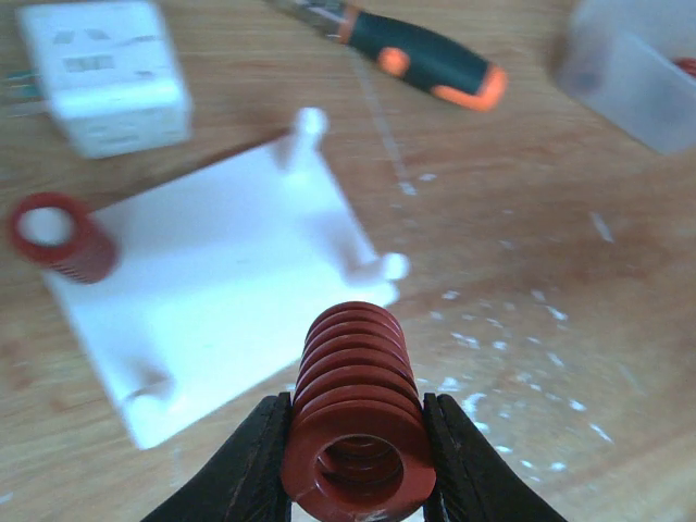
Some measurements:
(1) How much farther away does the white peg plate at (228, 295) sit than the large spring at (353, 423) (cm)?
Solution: 15.2 cm
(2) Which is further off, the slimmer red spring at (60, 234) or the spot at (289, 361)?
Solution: The spot at (289, 361)
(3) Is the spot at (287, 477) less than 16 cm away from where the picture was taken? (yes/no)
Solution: Yes
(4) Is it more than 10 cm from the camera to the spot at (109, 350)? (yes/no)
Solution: Yes
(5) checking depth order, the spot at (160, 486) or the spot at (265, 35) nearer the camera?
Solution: The spot at (160, 486)
